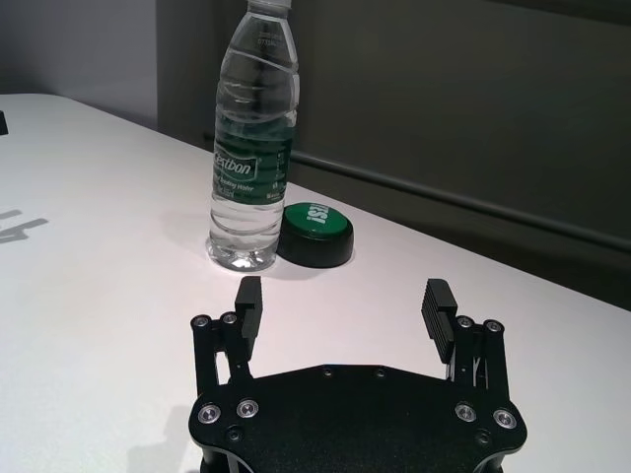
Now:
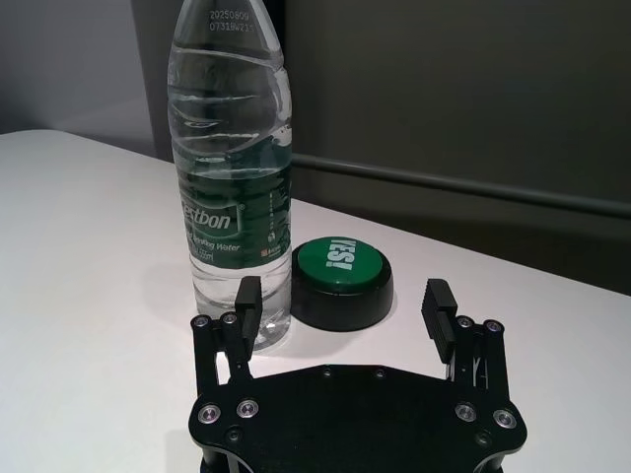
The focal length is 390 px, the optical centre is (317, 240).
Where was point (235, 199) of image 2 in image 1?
[255, 154]
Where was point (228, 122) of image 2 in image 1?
[258, 102]
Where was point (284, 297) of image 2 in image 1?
[275, 234]
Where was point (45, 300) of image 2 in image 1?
[85, 224]
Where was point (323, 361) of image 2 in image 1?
[299, 282]
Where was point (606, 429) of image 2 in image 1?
hidden
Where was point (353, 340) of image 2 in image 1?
[321, 274]
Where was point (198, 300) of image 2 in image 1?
[213, 228]
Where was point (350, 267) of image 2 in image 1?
[324, 222]
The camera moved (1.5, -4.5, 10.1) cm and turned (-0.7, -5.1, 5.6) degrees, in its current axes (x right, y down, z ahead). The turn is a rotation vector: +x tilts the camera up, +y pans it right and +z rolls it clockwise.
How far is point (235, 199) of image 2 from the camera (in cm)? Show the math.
Match in image 1: (255, 154)
Lens distortion: small
Without the rotation = (255, 154) rotated by (0.7, 5.1, -5.6) degrees = (282, 155)
Shift in x = 282 - 235 = 47 px
Pixels from centre = 282 - 317 = -35 px
Depth = (focal length × move right - pixels from centre × move ahead) / shift = (390 × 1.5 - (-35) × 10.1) / 47 = (585 - (-353.5)) / 47 = 938.5 / 47 = 20.0 cm
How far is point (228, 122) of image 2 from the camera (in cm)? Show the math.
Match in image 1: (258, 102)
Lens distortion: small
Without the rotation = (258, 102) rotated by (0.7, 5.1, -5.6) degrees = (280, 103)
Shift in x = 280 - 228 = 52 px
Pixels from centre = 280 - 317 = -37 px
Depth = (focal length × move right - pixels from centre × move ahead) / shift = (390 × 1.5 - (-37) × 10.1) / 52 = (585 - (-373.7)) / 52 = 958.7 / 52 = 18.4 cm
